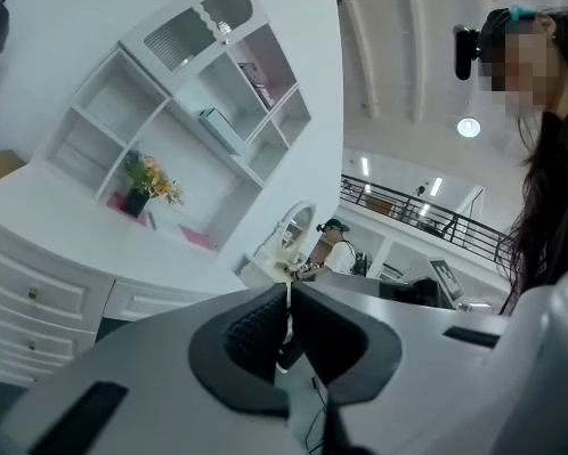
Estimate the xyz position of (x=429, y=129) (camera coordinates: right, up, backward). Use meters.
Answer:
(4.861, 3.066, -4.086)

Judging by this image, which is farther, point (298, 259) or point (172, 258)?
point (298, 259)

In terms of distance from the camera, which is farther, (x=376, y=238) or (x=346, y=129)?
(x=346, y=129)

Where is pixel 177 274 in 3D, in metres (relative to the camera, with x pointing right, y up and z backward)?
(-0.397, -0.185, -0.590)

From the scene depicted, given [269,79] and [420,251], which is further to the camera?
[420,251]

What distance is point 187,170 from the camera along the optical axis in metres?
0.921

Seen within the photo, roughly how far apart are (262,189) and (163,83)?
80.2 cm

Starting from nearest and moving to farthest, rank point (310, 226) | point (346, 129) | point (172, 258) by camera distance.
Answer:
point (172, 258), point (310, 226), point (346, 129)

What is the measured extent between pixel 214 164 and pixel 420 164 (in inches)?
251.21

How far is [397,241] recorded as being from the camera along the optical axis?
398.1 centimetres

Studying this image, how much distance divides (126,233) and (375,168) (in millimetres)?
6940

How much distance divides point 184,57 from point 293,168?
1.324m

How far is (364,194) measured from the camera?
193.33 inches

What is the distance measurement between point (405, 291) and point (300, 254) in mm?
2372

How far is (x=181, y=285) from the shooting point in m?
0.551

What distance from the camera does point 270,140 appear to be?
1133 millimetres

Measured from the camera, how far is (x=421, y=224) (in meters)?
4.032

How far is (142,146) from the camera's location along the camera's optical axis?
0.670m

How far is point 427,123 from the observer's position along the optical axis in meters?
3.973

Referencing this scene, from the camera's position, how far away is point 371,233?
14.547 ft

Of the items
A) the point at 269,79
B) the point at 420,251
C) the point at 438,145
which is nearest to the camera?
the point at 269,79

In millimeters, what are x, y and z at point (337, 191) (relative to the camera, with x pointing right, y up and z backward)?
(876, 589, -2715)

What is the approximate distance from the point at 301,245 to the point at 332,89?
1.980 metres
